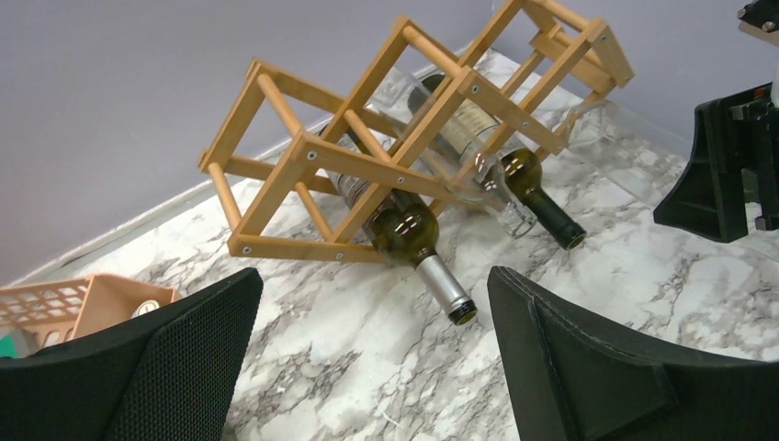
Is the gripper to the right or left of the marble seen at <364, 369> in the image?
right
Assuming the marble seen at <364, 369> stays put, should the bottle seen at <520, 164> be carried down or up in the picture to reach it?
down
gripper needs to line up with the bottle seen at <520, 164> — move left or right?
right
